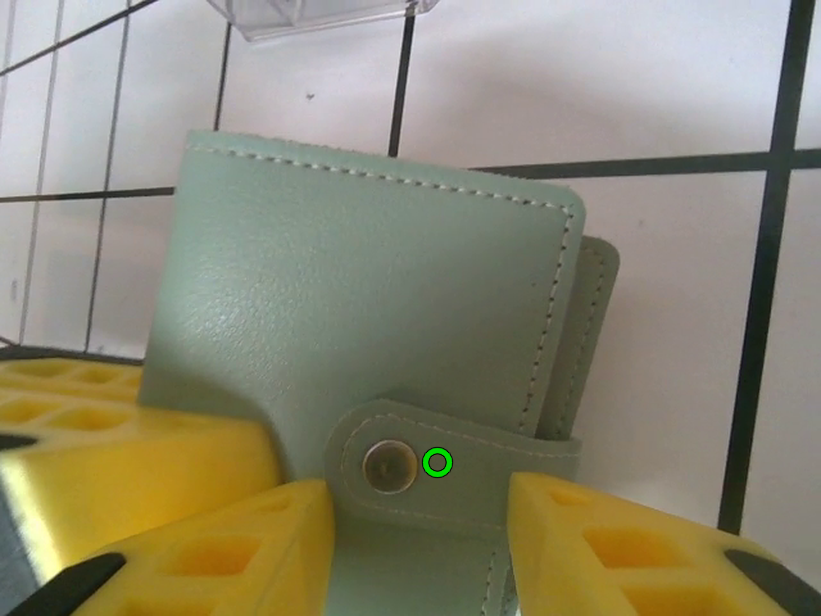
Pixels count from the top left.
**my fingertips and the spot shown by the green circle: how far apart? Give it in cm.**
From the fingertips, the distance to the spot shown by the green circle comes to 1.1 centimetres.

